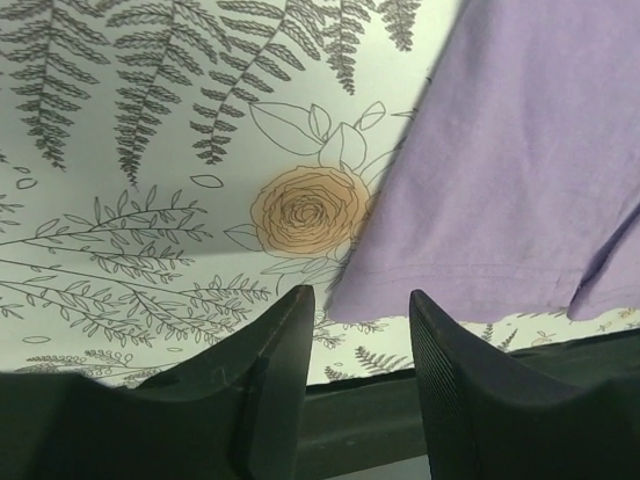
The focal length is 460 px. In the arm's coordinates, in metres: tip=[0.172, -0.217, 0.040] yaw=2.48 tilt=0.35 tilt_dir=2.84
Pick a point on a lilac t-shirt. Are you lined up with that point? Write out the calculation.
Lilac t-shirt: pixel (565, 173)
Spot straight below the gripper: (334, 242)
Error right in the image ≈ 0.094 m
Error up in the image ≈ 0.013 m
Image right, in the arm's axes = (cos(yaw), sin(yaw)) = (cos(2.48), sin(2.48)) = (-0.789, 0.614)
Image up, in the arm's axes = (-sin(yaw), cos(yaw)) = (-0.614, -0.789)
Move = error right × image right + error up × image up = 0.094 × (-0.789, 0.614) + 0.013 × (-0.614, -0.789) = (-0.082, 0.047) m
Goal = tip + move = (0.172, -0.217) + (-0.082, 0.047) = (0.090, -0.170) m
Distance to move = √((-0.082)² + 0.047²) = 0.095 m
Lined up (within 0.02 m)? 0.095 ≥ 0.02, so no
